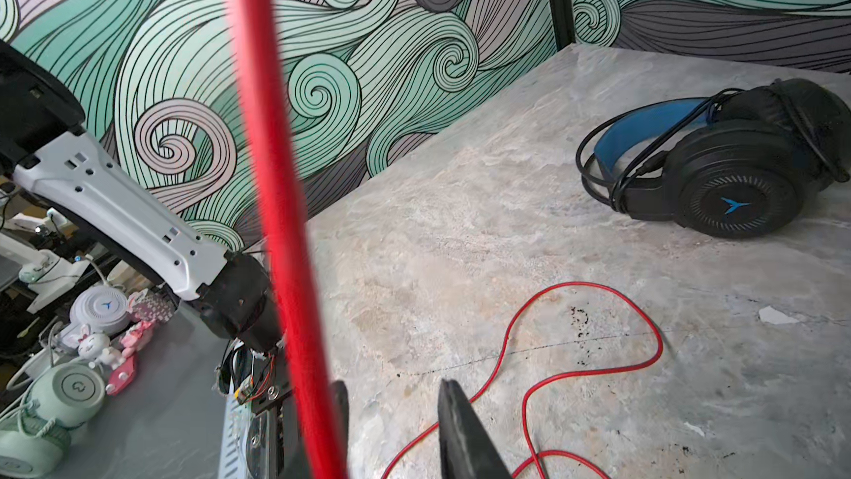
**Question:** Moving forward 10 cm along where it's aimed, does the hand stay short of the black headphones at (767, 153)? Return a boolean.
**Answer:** true

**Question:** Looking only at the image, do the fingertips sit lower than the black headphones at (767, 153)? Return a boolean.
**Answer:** true

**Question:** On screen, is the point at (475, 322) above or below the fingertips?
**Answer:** above

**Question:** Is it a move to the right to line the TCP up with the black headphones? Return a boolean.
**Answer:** true

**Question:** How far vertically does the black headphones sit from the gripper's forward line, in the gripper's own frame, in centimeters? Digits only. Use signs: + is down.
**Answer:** -0.4

